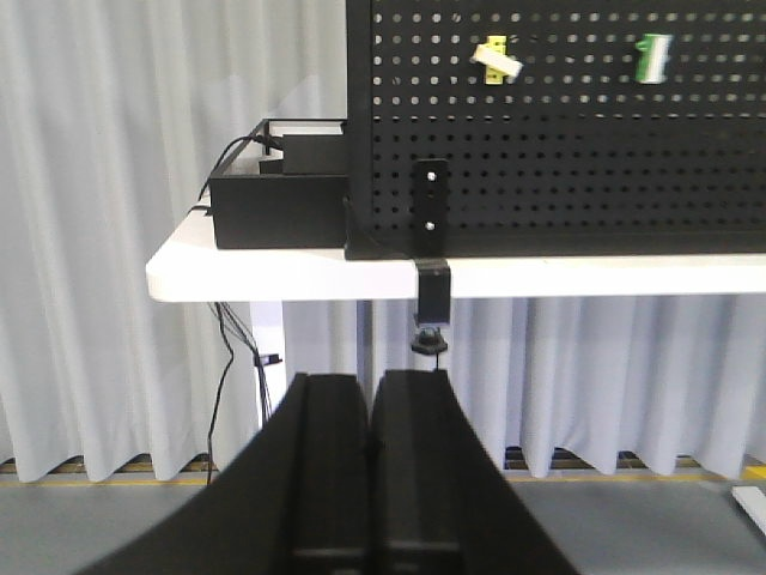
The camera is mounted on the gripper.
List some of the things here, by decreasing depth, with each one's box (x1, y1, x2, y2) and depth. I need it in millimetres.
yellow object: [741, 466, 766, 479]; 1516 mm
white curtain: [0, 0, 766, 480]; 1189 mm
black box: [209, 120, 348, 249]; 563 mm
black clamp: [411, 159, 451, 358]; 523 mm
black pegboard: [347, 0, 766, 258]; 513 mm
yellow object: [485, 35, 507, 85]; 484 mm
green and white object: [636, 34, 673, 84]; 475 mm

